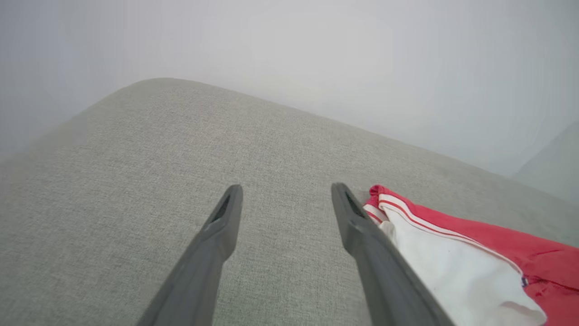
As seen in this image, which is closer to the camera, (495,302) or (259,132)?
(495,302)

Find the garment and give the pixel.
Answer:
(452,253)

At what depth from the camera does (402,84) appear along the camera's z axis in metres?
0.54

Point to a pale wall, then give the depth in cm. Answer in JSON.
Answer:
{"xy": [316, 45], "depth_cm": 49.6}

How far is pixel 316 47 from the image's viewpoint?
500 millimetres

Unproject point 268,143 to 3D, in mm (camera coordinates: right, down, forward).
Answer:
(-29, -16, 299)

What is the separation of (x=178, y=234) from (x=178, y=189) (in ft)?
0.16

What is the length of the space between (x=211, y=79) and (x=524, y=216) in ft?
2.11

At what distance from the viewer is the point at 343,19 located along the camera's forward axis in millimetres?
461

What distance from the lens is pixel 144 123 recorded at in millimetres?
287

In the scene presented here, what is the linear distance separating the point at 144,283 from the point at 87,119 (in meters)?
0.24

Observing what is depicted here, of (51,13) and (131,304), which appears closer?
(131,304)

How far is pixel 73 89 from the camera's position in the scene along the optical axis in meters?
0.60

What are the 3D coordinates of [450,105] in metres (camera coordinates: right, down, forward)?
(0.404, -0.125, 0.558)

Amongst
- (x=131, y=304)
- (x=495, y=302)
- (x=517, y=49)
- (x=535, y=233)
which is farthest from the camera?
(x=517, y=49)

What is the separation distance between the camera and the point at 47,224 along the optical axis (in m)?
0.17

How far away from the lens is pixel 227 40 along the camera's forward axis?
1.655ft

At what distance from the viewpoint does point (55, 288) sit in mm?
143

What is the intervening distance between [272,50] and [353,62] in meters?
0.19
